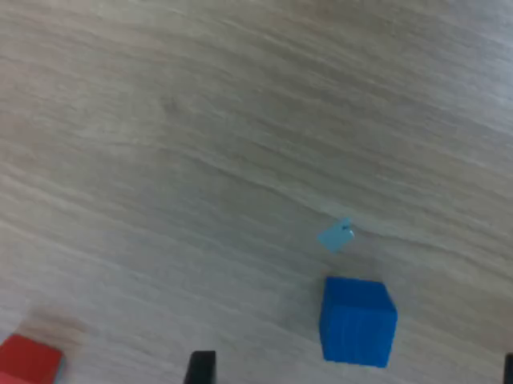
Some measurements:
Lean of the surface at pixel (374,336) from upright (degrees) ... 87
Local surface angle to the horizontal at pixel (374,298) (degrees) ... 89
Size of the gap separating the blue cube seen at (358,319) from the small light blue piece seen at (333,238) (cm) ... 1.1
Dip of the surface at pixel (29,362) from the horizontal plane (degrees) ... 88
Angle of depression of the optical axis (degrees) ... 73
